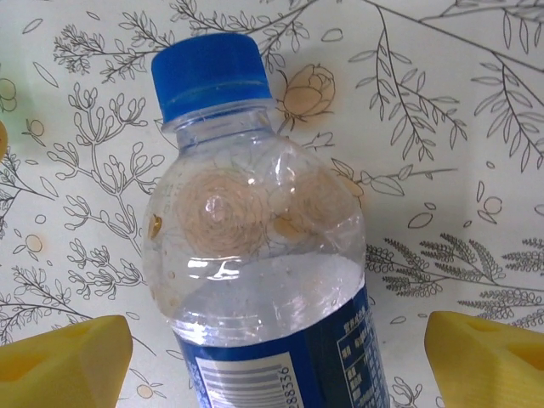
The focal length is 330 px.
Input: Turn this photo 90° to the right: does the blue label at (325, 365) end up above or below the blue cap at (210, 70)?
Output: below
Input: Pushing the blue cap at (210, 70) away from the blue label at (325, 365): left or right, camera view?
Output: left
